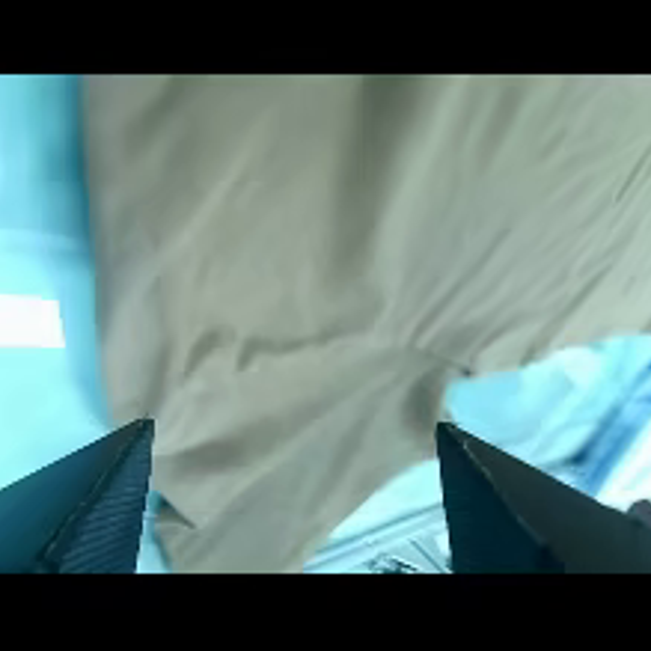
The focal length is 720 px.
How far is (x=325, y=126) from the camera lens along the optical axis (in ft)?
0.731

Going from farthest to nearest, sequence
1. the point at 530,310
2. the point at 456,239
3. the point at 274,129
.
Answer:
1. the point at 530,310
2. the point at 456,239
3. the point at 274,129

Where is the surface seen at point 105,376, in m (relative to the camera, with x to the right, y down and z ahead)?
(-0.067, 0.015, 0.216)

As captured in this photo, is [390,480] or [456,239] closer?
[456,239]

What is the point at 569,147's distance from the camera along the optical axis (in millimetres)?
346

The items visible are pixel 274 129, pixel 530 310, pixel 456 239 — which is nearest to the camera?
pixel 274 129

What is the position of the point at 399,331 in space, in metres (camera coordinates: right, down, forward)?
(0.035, 0.003, 0.335)

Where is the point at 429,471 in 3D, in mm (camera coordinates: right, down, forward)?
(70, 98, 480)

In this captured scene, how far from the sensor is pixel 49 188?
174mm

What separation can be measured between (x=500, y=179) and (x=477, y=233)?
2.7 centimetres

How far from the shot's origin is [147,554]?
1.003 ft

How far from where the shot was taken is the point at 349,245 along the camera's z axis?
26.6 centimetres

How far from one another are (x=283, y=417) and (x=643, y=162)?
10.55 inches

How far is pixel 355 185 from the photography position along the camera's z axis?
249 mm

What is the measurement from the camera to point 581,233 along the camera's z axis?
419mm

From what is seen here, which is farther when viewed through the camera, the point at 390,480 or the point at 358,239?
the point at 390,480

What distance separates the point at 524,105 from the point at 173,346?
6.96 inches

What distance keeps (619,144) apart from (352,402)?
7.84 inches

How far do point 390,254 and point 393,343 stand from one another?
0.060 metres

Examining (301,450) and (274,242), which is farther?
(301,450)

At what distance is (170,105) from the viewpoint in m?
0.181

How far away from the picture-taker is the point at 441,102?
25.7 cm

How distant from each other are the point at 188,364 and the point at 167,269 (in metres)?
0.042
